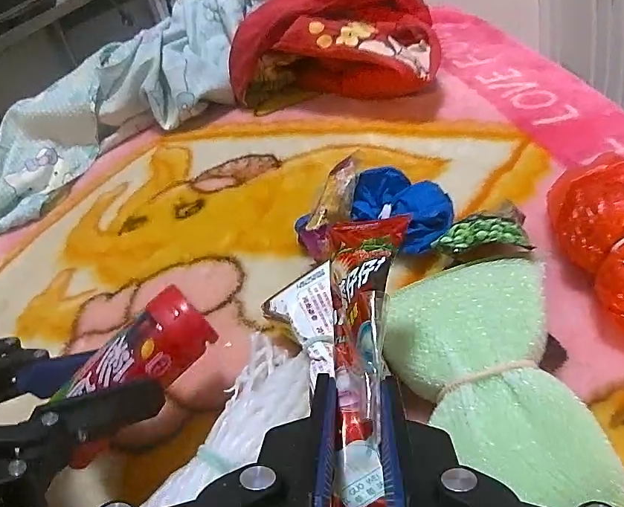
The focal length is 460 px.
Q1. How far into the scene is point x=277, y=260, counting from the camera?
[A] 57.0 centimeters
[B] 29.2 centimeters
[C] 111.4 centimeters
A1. B

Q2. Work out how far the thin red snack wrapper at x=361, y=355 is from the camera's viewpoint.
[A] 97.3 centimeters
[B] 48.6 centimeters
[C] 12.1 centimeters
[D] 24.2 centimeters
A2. C

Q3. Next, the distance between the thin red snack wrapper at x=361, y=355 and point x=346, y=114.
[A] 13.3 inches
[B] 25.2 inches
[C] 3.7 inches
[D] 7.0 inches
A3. A

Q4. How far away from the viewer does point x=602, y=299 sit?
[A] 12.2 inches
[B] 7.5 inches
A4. B

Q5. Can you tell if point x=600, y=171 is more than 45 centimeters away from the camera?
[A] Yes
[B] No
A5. B

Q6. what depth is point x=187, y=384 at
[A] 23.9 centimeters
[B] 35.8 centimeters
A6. A

